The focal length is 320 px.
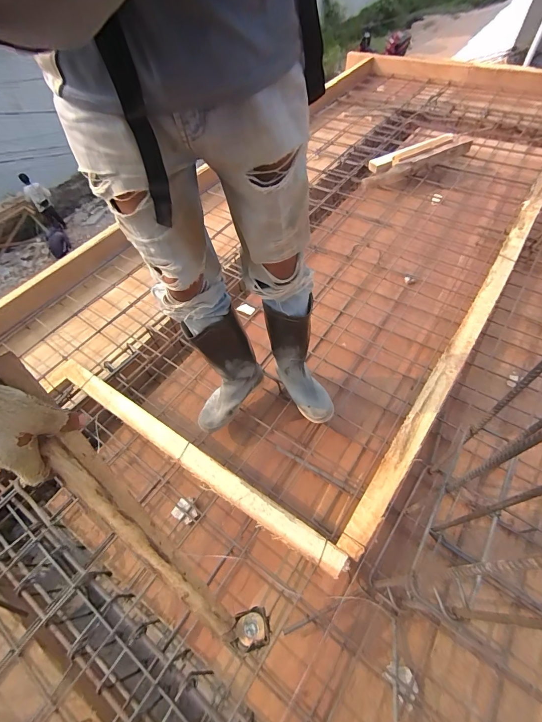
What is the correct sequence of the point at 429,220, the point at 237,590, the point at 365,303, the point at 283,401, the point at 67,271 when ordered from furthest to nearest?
the point at 429,220
the point at 67,271
the point at 365,303
the point at 283,401
the point at 237,590

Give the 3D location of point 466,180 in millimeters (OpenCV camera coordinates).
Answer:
(1119, -1032, 1964)

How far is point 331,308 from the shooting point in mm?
1343

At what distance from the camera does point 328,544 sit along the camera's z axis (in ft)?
2.441

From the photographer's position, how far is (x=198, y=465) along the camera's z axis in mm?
854

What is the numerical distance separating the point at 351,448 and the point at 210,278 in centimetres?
67.0

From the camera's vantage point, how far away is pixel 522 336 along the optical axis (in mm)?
1253

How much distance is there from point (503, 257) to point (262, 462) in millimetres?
1264

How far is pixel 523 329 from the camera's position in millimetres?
1278

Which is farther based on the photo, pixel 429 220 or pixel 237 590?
pixel 429 220

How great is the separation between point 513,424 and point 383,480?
1.701 feet

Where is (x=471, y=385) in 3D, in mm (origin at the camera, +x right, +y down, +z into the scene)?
(655, 85, 1090)

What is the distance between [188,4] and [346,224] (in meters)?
1.485

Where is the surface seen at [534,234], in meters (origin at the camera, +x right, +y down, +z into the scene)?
(1.194, -0.566, 1.551)

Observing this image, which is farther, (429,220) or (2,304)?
(429,220)

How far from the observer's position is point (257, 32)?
1.287ft

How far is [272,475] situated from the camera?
96.3 cm

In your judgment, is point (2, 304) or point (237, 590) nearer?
point (237, 590)

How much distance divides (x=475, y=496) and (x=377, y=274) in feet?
3.042

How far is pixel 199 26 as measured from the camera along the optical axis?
1.198 ft

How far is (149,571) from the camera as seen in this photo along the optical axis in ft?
2.739

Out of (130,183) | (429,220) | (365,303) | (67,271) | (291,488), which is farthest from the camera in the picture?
(429,220)

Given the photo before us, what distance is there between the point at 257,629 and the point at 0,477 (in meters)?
0.899
